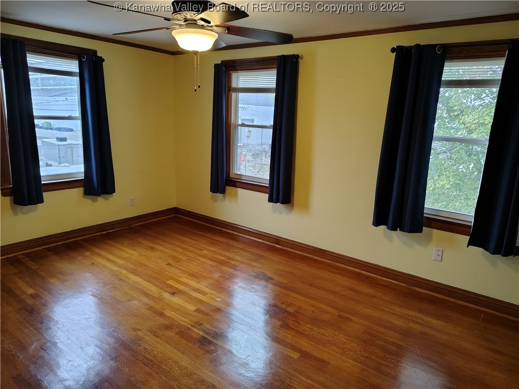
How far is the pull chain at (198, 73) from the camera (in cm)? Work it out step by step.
Edge pixels: (198, 53), (198, 88)
True size ≈ 23.1 cm
Size in pixels = 88 − 53 = 35 px
Focal length ≈ 360 px
Distance = focal length × true size ÷ size in pixels = 360 × 23.1 ÷ 35 = 237.6 cm
